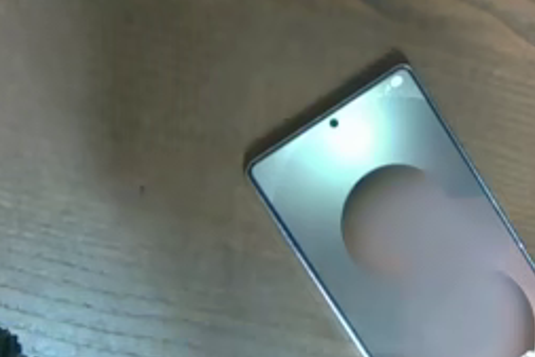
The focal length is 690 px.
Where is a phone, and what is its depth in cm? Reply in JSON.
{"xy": [421, 277], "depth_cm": 26.7}
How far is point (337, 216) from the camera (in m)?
0.260
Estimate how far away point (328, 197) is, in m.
0.260
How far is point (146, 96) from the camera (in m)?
0.253
